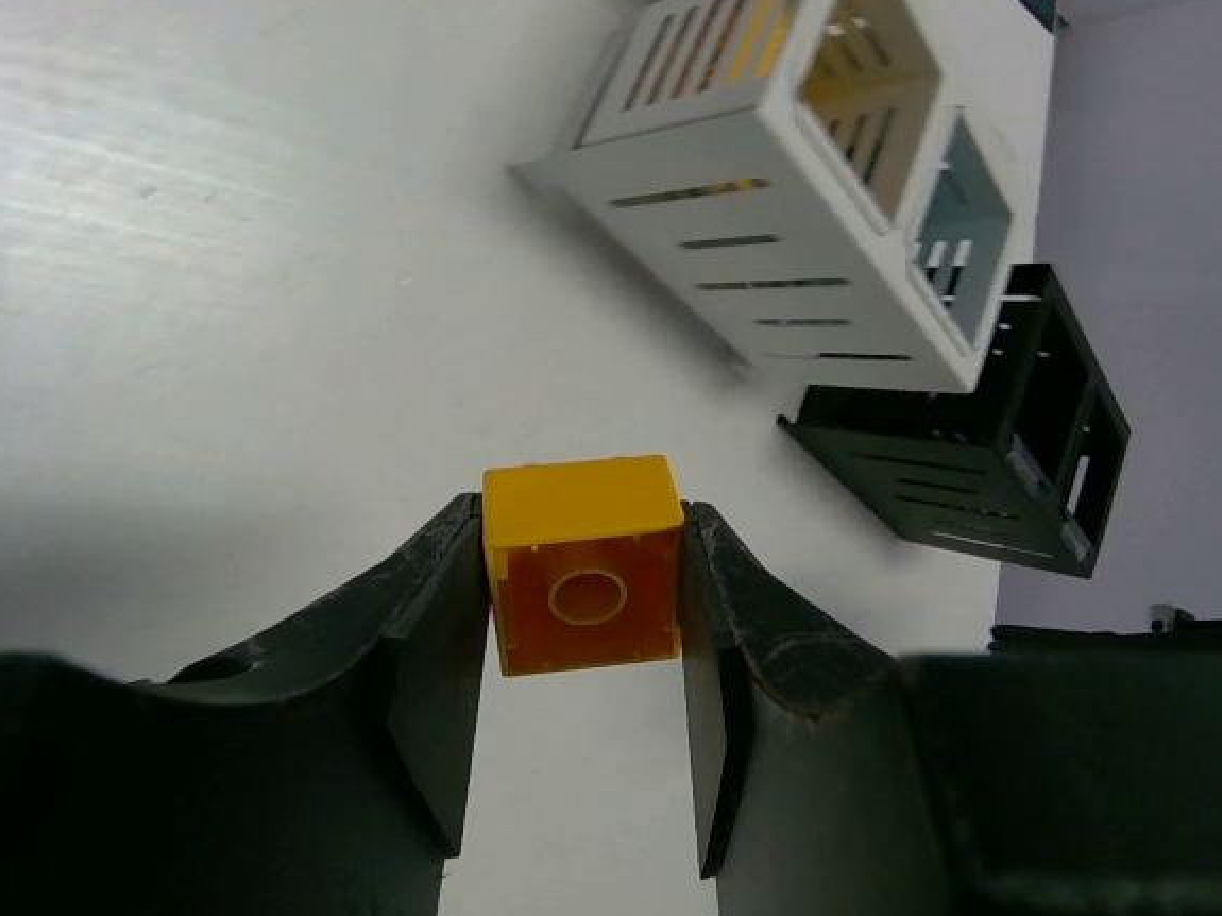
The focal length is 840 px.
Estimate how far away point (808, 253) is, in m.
0.320
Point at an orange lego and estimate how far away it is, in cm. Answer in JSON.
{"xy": [579, 534], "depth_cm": 13.1}
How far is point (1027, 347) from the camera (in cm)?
41.7
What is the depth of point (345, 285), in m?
0.305
